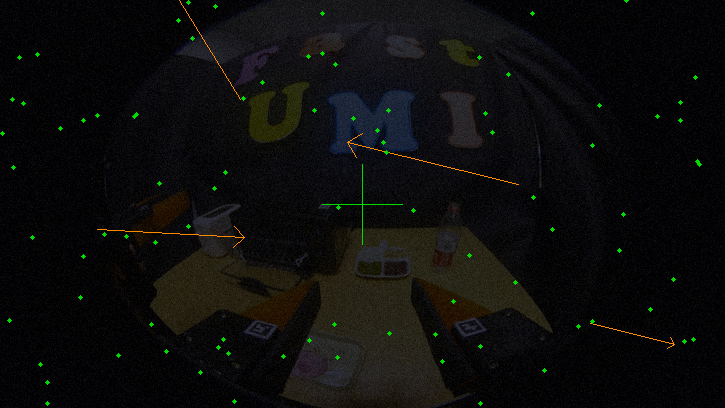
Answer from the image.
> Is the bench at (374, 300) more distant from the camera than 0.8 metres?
no
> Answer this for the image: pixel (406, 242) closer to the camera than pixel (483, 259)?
no
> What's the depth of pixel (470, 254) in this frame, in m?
around 0.511 metres
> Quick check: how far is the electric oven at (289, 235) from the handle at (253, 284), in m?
around 0.276 metres
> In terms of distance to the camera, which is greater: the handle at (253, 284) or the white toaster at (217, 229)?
the white toaster
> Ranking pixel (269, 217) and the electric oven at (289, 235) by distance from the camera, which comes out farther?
the electric oven at (289, 235)
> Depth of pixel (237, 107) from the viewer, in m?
around 0.599 metres
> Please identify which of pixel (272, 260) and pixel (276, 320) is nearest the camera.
pixel (276, 320)
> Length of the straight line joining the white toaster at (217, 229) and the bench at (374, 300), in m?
around 0.576 metres
